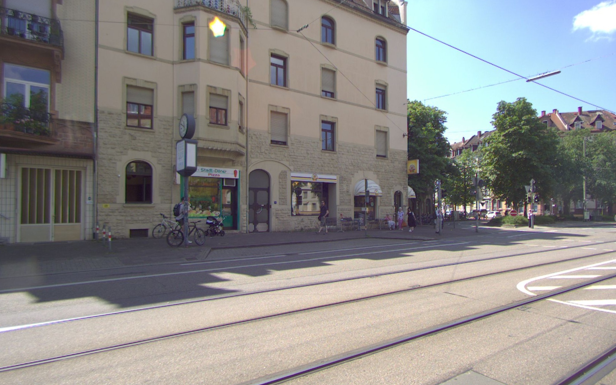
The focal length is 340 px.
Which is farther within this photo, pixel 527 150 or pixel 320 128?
pixel 527 150

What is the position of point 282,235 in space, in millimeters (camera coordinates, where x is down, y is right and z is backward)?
(2116, -1280, -17480)

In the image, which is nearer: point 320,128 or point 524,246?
point 524,246

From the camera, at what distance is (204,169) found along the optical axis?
18119 mm

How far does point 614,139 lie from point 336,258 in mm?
61369

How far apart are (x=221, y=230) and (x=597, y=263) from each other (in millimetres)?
15593

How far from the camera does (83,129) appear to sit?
50.5 ft

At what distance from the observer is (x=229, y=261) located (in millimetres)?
10776

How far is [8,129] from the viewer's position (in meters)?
13.3

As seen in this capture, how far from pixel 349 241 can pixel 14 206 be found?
47.4ft

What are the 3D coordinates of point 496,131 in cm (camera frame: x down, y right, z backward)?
(-655, 2131, -3890)

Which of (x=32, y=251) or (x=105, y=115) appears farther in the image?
(x=105, y=115)

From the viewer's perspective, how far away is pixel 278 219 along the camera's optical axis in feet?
68.1

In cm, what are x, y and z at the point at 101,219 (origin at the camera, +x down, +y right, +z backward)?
(121, -935, -1563)

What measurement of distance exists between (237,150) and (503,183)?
36.4 meters

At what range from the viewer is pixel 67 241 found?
14.1 meters

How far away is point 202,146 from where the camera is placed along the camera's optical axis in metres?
17.5

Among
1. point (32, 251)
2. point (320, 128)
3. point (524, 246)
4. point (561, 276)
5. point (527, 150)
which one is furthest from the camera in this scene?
point (527, 150)

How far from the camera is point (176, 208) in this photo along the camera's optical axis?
13.6 meters

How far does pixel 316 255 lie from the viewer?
1162 centimetres

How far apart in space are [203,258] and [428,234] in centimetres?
1367

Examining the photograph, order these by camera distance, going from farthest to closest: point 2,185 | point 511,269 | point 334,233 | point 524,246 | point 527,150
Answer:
1. point 527,150
2. point 334,233
3. point 2,185
4. point 524,246
5. point 511,269

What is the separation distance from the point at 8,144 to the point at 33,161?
100 centimetres
